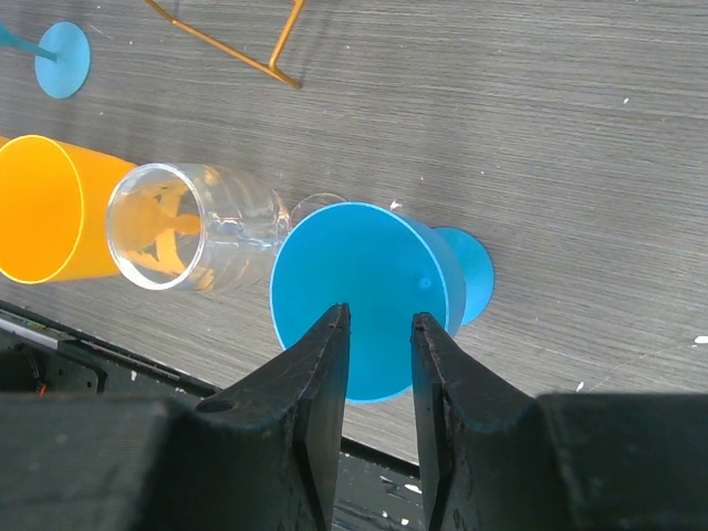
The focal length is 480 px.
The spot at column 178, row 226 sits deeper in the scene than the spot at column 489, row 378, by 17.2 cm.
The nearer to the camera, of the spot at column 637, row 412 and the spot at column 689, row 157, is the spot at column 637, row 412.
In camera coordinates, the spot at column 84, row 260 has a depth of 27.6 cm.
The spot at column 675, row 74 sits 29.0 cm from the camera.
